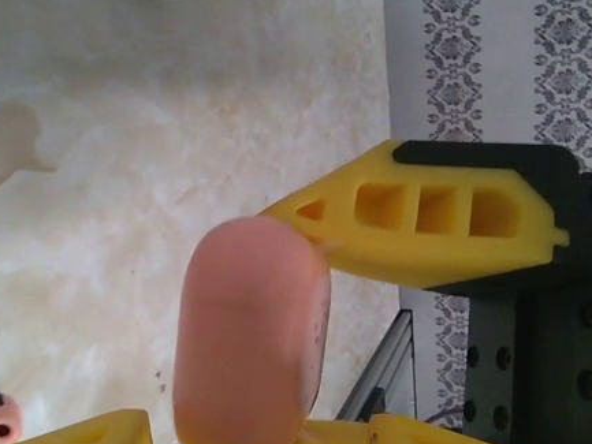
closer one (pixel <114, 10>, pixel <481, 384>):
pixel <481, 384>
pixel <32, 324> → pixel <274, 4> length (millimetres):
285
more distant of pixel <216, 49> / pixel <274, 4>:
pixel <274, 4>
